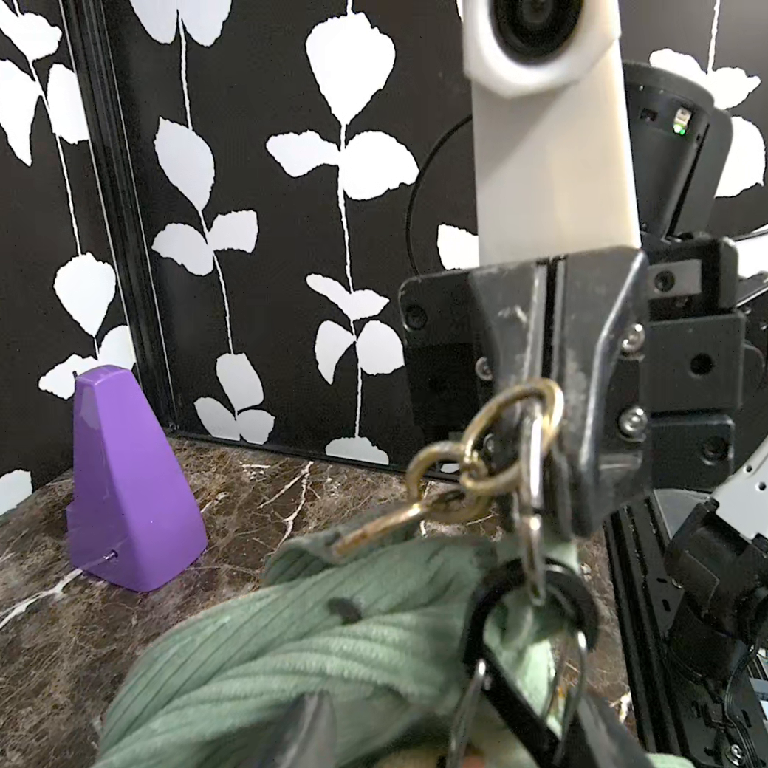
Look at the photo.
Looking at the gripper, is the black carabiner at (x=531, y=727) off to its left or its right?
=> Right
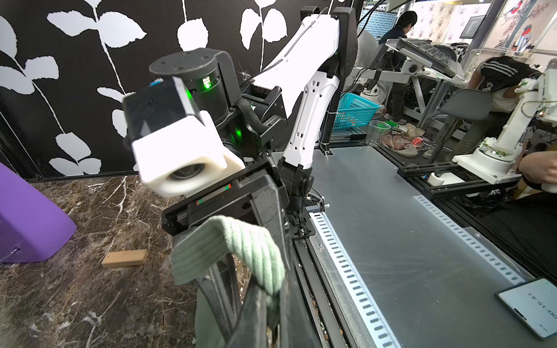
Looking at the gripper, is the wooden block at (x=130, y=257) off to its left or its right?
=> Left
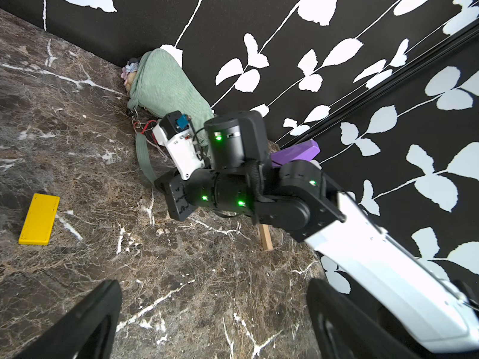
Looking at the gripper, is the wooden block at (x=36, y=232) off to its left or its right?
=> Left
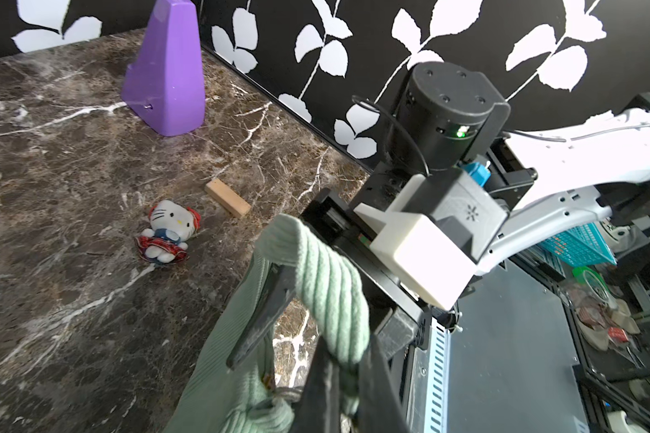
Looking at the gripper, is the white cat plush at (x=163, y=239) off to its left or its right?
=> Left
